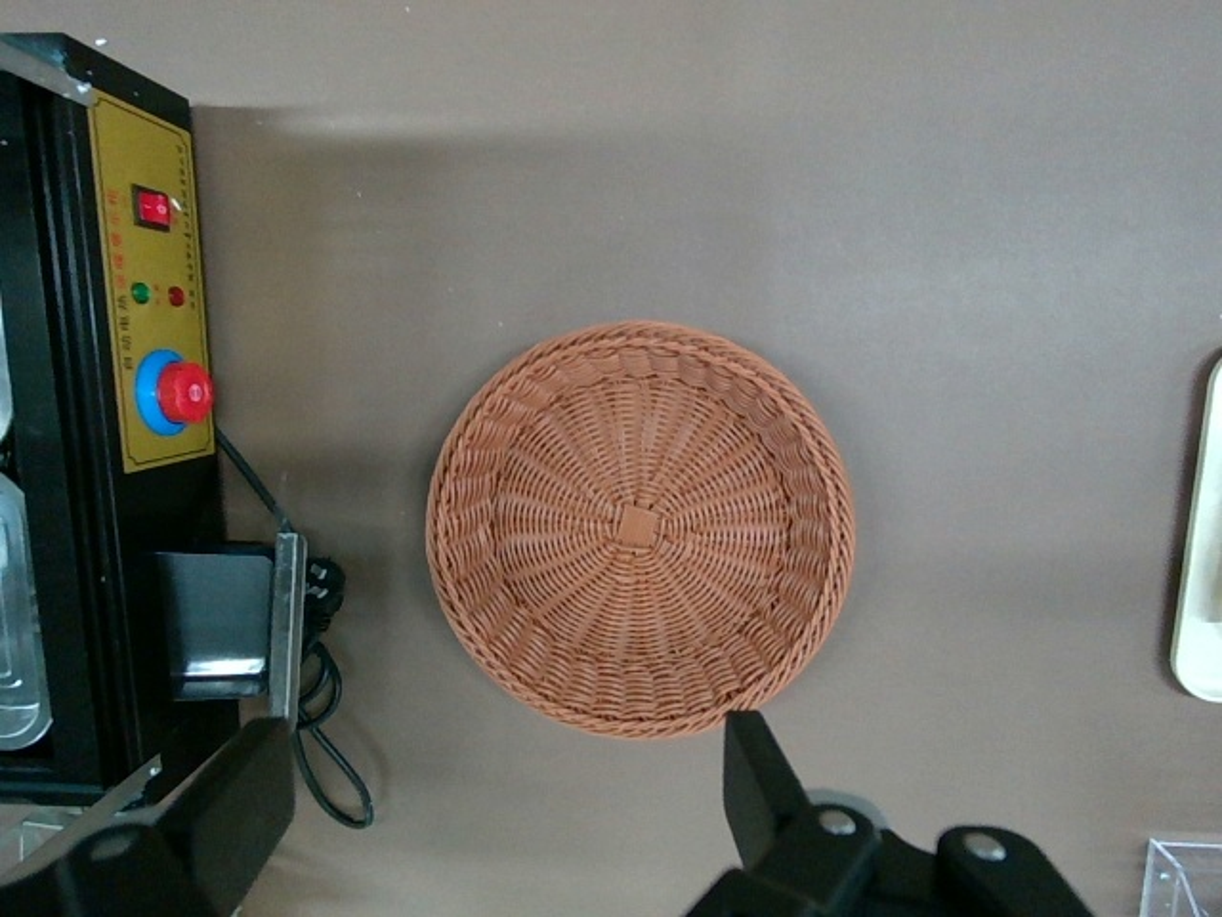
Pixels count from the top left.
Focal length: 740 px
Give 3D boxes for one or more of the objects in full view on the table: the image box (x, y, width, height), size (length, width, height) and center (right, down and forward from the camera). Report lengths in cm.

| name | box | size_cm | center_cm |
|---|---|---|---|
| round wicker basket | [428, 323, 425, 414] | [28.2, 28.2, 5.9] | [2.0, 5.1, 53.2] |

